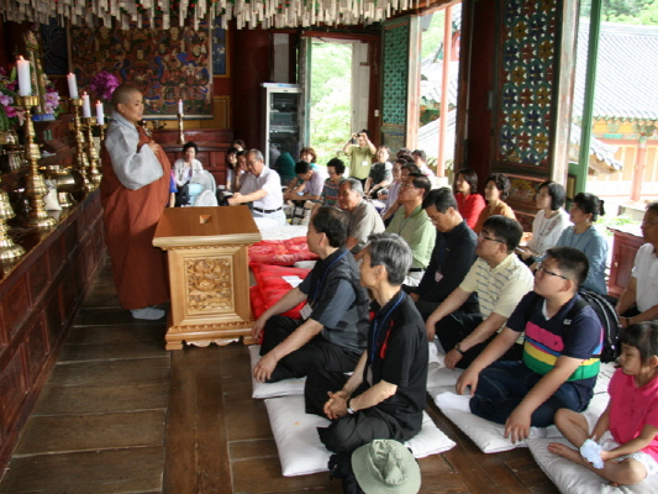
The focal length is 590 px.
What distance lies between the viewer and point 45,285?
2.80 m

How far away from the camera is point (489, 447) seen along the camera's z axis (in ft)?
7.32

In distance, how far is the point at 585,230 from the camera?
3.47 metres

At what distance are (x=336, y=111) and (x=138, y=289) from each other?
14994mm

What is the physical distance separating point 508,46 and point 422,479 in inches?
182

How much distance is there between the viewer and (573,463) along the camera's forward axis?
6.81 feet

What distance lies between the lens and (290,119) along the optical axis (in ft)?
31.1

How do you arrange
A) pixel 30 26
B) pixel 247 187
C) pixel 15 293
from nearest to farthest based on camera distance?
1. pixel 15 293
2. pixel 247 187
3. pixel 30 26

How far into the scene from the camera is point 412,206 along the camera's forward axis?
157 inches

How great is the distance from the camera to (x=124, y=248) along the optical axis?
11.3ft

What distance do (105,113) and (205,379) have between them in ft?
24.5

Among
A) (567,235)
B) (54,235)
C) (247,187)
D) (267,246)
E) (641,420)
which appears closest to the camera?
(641,420)

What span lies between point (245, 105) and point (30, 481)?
26.9ft

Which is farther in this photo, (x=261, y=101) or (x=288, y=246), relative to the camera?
(x=261, y=101)

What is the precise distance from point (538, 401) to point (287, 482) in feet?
3.19

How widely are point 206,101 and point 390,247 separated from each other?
27.1ft

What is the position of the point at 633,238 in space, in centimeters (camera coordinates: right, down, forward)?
(199, -5, 383)

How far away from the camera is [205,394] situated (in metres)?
2.68

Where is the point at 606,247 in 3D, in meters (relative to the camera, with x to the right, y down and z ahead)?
(1.59, 0.00, 3.37)

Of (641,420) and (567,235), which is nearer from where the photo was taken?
(641,420)

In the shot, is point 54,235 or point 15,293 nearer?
point 15,293

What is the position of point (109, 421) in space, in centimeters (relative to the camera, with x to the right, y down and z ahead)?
(-91, 73, 243)

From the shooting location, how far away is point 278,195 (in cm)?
551
